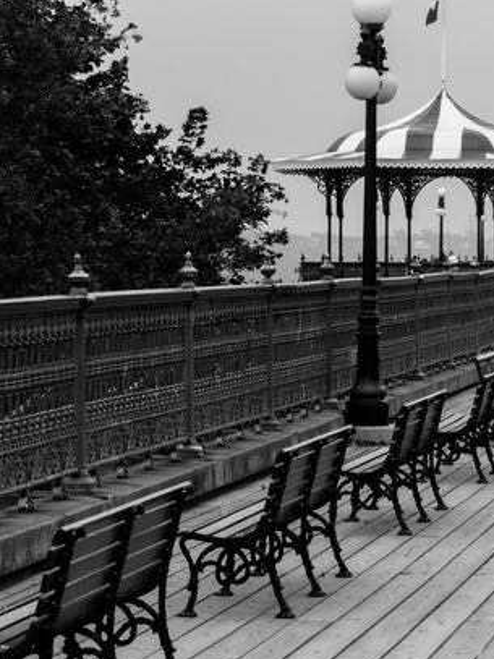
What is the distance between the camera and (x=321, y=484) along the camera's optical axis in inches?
485

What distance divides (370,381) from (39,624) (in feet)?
41.9

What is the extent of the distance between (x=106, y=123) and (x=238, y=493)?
26914 millimetres

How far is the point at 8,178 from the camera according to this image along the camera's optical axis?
119ft

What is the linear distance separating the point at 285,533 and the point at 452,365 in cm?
1749

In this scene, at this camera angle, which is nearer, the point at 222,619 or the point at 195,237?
the point at 222,619

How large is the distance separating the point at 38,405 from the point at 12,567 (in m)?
1.27

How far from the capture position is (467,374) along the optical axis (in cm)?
2855

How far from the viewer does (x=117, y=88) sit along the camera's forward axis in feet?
149

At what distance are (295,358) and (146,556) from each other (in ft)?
34.9

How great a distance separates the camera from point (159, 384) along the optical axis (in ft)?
50.2

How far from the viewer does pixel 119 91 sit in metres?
45.3

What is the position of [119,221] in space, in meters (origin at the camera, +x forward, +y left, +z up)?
(42.11, 2.52, 2.14)

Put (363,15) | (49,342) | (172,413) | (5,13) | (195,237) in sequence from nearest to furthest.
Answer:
(49,342), (172,413), (363,15), (5,13), (195,237)

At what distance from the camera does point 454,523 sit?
14.9 metres

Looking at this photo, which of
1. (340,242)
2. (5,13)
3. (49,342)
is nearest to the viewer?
(49,342)

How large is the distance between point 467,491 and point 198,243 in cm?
2860

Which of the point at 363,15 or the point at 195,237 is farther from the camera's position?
the point at 195,237

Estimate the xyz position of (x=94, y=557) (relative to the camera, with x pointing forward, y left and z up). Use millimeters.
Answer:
(8092, 577, -866)

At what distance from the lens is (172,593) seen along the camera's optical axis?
1166 cm

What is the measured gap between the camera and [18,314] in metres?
12.2

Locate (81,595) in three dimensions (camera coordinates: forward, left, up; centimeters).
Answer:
(806, 62, -100)
